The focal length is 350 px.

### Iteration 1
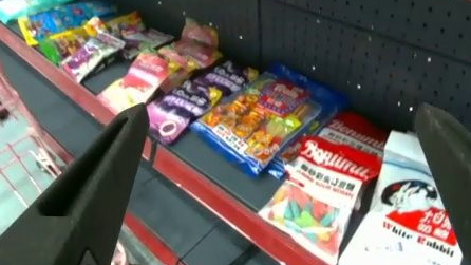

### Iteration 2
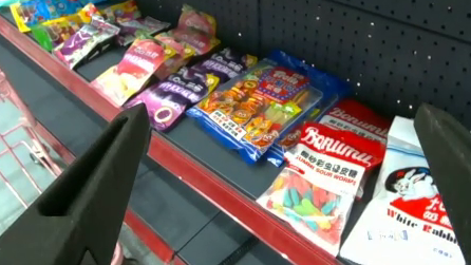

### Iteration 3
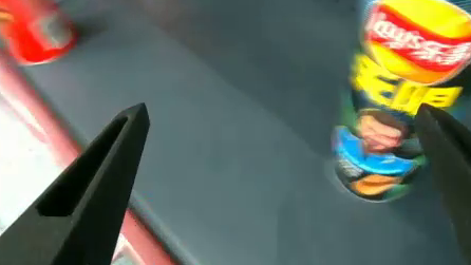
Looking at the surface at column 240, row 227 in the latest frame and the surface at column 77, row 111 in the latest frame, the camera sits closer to the surface at column 240, row 227 in the latest frame.
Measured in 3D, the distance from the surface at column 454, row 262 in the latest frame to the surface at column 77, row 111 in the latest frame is thirty-three centimetres.
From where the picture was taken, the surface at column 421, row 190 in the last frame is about twenty-six centimetres away.
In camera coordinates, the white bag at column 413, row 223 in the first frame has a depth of forty-four centimetres.
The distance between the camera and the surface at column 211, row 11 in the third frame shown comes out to forty centimetres.
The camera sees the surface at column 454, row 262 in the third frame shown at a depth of twenty-three centimetres.
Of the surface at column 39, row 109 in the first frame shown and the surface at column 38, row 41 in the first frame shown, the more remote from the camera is the surface at column 39, row 109 in the first frame shown.
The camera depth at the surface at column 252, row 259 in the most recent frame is twenty-five centimetres.
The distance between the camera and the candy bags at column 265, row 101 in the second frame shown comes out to fifty-eight centimetres.
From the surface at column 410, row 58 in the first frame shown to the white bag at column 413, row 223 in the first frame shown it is twenty-five centimetres.
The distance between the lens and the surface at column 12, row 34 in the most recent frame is thirty-three centimetres.
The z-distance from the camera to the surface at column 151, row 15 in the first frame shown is ninety-five centimetres.
